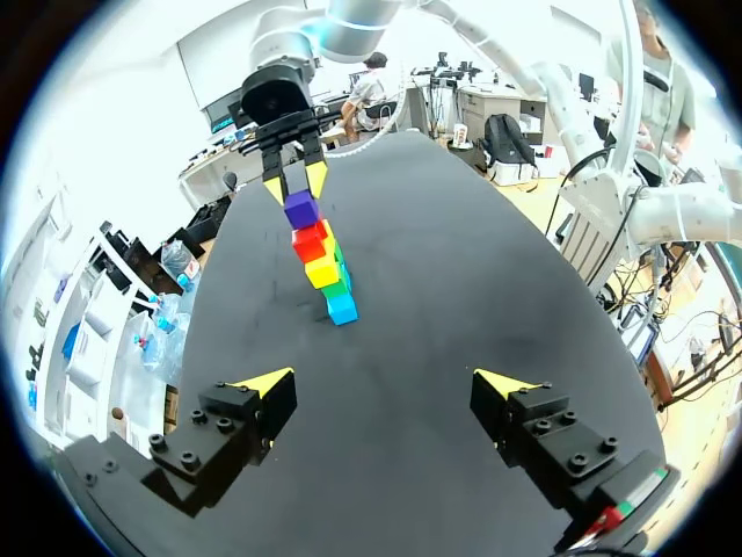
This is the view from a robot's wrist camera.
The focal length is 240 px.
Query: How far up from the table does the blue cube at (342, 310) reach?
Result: I'd say 1.3 in.
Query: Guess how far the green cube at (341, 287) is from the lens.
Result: About 11.6 in.
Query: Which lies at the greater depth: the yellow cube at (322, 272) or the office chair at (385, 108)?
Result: The more distant is the office chair.
